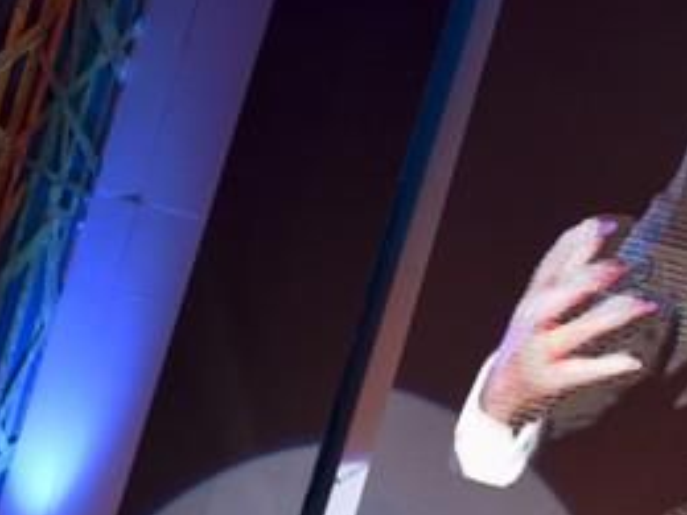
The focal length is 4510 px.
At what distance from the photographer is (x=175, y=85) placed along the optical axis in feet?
63.9

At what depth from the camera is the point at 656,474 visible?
54.4ft

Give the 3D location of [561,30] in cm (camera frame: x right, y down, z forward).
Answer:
(85, -88, 1750)

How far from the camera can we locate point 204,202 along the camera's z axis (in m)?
19.2

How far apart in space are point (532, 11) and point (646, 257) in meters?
1.22

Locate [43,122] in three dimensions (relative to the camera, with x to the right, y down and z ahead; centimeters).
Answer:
(-125, -56, 1876)

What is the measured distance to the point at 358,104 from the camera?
18542 mm

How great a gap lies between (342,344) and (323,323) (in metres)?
0.13

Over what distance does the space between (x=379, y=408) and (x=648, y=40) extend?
7.21 ft

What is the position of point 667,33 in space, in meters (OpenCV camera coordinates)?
(1.24, -0.86, 17.31)

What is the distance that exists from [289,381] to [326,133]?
1.05 m

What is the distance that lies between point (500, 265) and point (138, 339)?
243cm

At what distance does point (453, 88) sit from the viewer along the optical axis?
18959 millimetres

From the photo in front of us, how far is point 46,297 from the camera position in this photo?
62.6ft

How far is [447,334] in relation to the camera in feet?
56.5

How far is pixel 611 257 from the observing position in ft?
55.8

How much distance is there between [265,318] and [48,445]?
130cm

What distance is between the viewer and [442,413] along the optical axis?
56.1 ft
